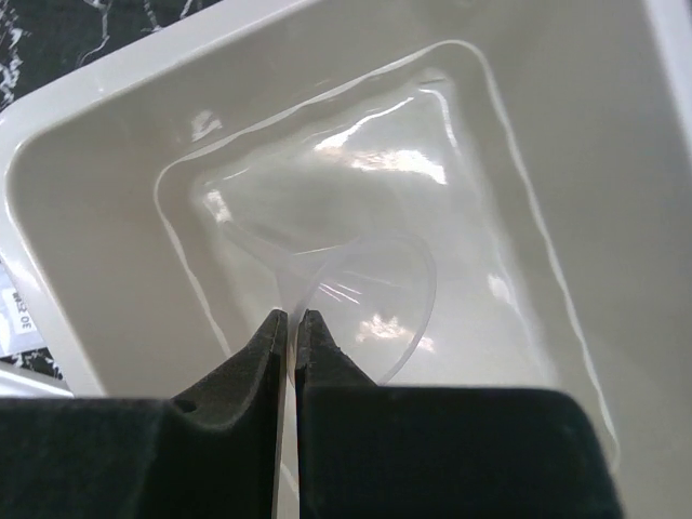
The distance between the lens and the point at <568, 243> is 0.234 m.
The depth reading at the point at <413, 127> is 0.275 m.
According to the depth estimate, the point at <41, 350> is 0.290 m from the camera.
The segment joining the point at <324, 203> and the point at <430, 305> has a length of 0.090 m.
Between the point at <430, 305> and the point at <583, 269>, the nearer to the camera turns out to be the point at <583, 269>.
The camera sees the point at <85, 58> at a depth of 0.264 m.
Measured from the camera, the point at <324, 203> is 0.280 m away.
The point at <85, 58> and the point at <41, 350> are 0.184 m apart.
